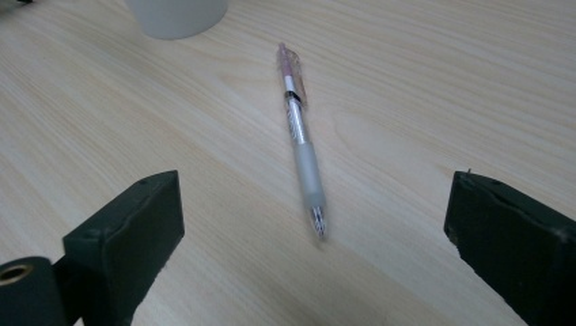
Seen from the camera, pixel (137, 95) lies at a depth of 22 centimetres.
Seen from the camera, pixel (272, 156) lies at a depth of 18 centimetres.
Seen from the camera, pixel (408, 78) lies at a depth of 21 centimetres.
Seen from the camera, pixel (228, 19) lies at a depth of 26 centimetres.
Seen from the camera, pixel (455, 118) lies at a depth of 18 centimetres.
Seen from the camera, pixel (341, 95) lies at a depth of 20 centimetres.
